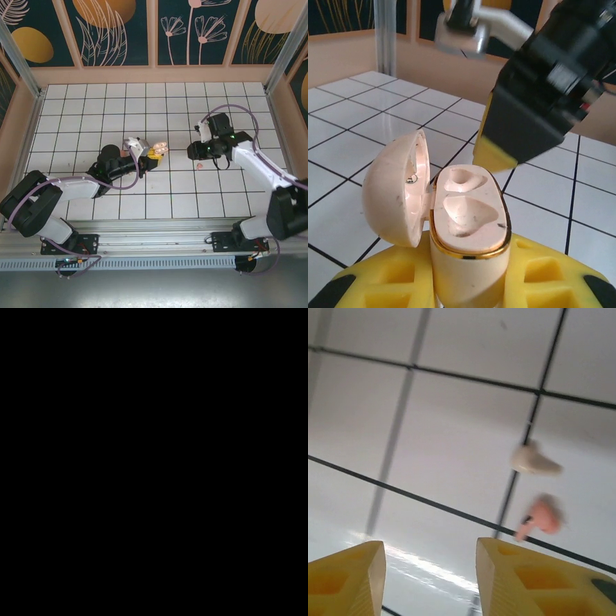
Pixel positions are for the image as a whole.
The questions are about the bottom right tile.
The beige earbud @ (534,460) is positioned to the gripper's right.
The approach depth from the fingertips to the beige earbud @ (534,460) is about 9.8 centimetres.
